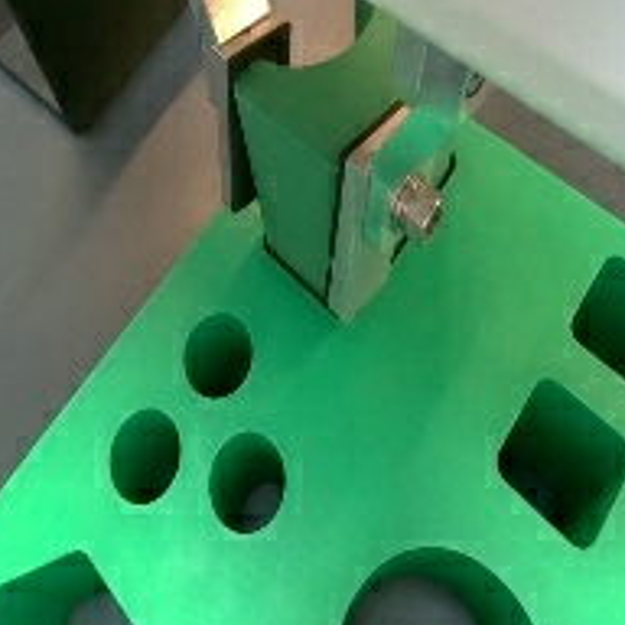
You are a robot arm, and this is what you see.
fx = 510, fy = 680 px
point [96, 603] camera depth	16.8 cm
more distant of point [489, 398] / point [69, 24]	point [69, 24]
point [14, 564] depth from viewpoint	13.2 cm
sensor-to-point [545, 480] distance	17.3 cm
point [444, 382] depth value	14.7 cm
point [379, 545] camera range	13.3 cm
